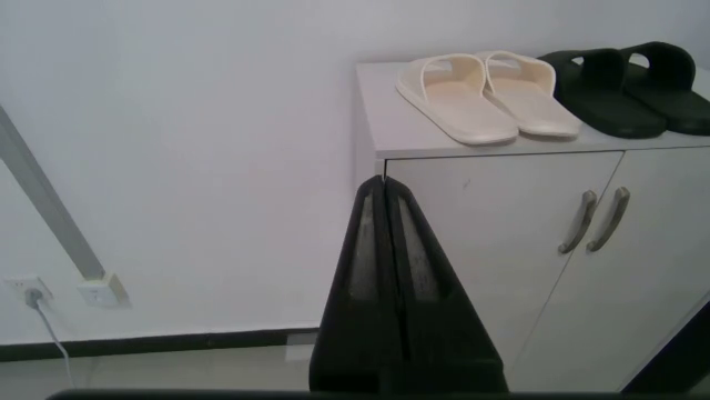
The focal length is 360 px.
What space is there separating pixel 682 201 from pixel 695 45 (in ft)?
1.113

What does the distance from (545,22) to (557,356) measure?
48.7 centimetres

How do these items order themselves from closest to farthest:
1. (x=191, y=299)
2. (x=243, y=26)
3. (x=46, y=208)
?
(x=243, y=26) < (x=46, y=208) < (x=191, y=299)

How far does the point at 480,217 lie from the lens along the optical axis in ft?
1.148

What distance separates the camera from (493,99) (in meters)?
0.355

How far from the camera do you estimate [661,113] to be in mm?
330

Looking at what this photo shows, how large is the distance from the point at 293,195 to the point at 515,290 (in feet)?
1.182

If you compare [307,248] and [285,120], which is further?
[307,248]

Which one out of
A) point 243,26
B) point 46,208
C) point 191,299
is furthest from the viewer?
point 191,299

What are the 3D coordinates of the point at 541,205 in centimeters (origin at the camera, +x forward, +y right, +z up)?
(35.1, 18.5, 0.0)

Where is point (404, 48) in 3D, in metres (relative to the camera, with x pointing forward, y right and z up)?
(0.491, 0.070, 0.213)

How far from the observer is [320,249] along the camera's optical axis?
0.675 m

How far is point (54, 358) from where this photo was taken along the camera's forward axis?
0.788 metres

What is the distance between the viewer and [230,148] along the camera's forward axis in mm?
545

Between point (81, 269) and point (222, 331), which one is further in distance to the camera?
point (222, 331)

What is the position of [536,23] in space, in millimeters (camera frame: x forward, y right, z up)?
(492, 253, 249)

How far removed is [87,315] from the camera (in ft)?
2.382

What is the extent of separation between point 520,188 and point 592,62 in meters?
0.176

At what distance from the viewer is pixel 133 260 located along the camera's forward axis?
2.147ft

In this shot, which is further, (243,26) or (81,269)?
(81,269)

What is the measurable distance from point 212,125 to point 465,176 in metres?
0.377

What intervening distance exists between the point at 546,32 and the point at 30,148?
2.483ft

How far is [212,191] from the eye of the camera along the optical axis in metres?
0.584
